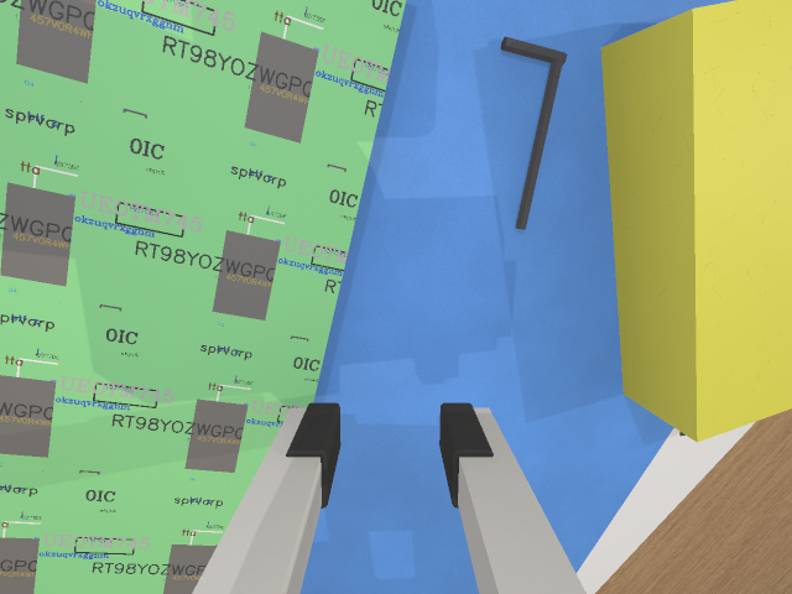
Relative to where the hand is now, is the book left or right? Reply in plain English.
Answer:
Measured against the claw, the book lies left.
Estimate the distance between the fingertips and the block. Reply in plain English.
Answer:
From the fingertips, the distance to the block comes to 11.2 cm.
Would you say the hex key is less than 20 cm from the gripper's fingertips? Return a boolean.
Answer:
True
how far is the point at (x=655, y=8) off the gripper centerline, left or right? Reply in plain English.
Answer:
The arm's lateral step to align the jaws with the point at (x=655, y=8) is 9.0 cm right.
